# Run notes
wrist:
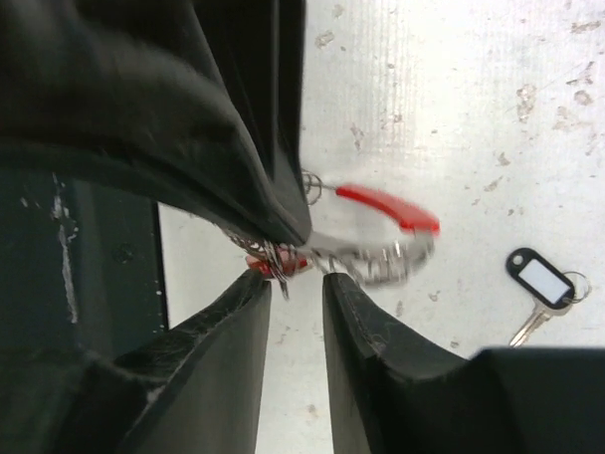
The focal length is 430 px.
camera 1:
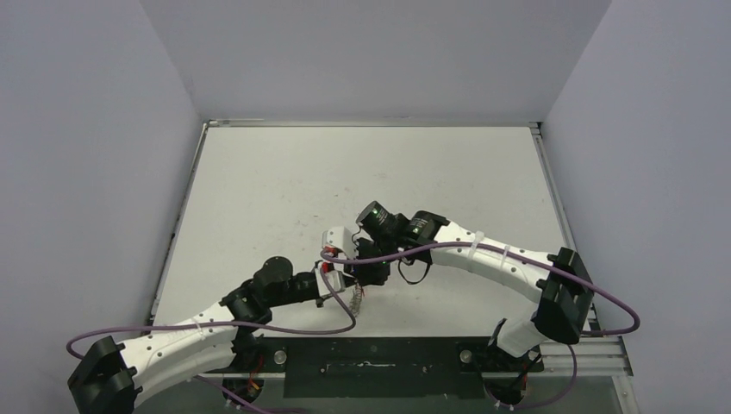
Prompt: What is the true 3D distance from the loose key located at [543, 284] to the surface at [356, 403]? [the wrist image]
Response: 25.0 centimeters

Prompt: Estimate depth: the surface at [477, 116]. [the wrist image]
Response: 25.5 centimeters

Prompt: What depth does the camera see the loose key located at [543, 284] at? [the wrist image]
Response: 27.1 centimeters

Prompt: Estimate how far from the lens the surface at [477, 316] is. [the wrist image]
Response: 28.3 centimeters

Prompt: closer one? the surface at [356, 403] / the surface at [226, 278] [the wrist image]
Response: the surface at [356, 403]

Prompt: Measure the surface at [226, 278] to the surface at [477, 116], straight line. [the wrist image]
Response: 18.7 centimeters

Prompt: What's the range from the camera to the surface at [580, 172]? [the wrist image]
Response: 25.8 centimeters

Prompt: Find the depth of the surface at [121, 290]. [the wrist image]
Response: 29.6 centimeters

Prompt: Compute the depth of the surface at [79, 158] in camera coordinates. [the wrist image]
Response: 7.9 centimeters

